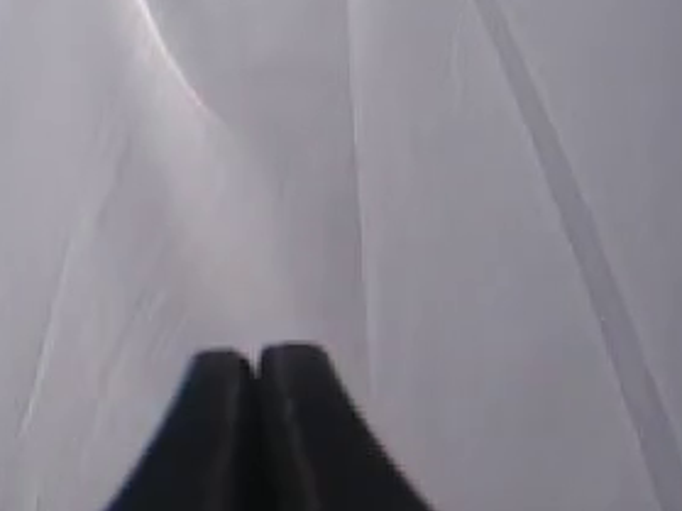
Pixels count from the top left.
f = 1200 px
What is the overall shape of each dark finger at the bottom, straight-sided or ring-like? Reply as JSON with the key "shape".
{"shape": "straight-sided"}
Could you estimate how far the white cloth backdrop at pixel (x=201, y=15) is from the camera? (Unit: cm) Just the number.
89.1
Determine the distance from the spot at pixel (x=458, y=33) to the spot at pixel (x=304, y=292). (Unit: cm) Just the number.
22.0
Please determine how far apart the white cloth backdrop at pixel (x=201, y=15) and the spot at pixel (x=135, y=111) are. (Unit: cm) Just the number.
8.8
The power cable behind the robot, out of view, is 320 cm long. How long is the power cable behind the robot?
The power cable is 320 cm long.
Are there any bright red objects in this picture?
No, none.
I'd like the distance from the camera to the spot at pixel (x=458, y=33). (Unit: cm) Just the number.
87.3
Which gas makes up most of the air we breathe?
Nitrogen.
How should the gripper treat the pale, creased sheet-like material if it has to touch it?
Gently, without snagging or tearing it.
